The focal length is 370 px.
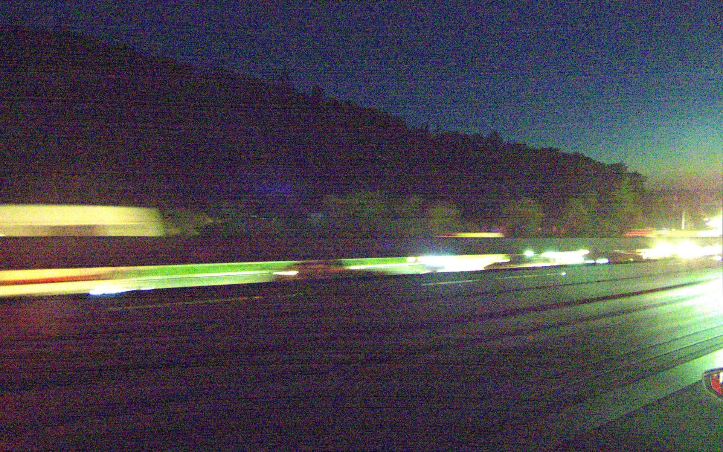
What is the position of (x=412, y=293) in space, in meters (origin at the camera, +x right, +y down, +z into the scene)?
(0.38, 0.49, 2.95)

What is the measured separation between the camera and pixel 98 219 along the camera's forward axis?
38.8 feet

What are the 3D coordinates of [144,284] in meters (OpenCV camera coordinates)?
(-1.28, 0.31, 2.15)

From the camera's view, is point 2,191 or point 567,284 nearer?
point 567,284

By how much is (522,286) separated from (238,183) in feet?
264

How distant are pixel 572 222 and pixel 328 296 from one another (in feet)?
167

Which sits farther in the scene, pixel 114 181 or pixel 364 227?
pixel 114 181

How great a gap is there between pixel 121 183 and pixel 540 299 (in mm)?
81735

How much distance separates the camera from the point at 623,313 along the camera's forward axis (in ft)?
15.1

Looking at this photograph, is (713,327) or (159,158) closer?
(713,327)

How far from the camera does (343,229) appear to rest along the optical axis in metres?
28.7

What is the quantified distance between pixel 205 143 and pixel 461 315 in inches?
3256

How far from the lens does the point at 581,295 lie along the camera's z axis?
4192 millimetres

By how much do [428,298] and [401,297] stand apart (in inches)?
11.4

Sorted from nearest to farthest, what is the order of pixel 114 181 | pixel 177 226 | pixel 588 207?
1. pixel 177 226
2. pixel 588 207
3. pixel 114 181

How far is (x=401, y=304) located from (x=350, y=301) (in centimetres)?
47

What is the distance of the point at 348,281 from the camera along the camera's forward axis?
8.73 feet

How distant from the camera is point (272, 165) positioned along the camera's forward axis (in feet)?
262

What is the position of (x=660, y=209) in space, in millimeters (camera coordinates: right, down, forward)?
(62370, -3798, 78135)

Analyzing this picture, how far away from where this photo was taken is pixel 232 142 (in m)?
78.7

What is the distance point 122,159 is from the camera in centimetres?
7289

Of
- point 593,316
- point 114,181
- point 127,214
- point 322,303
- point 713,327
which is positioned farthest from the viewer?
point 114,181

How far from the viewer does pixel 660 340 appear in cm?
527
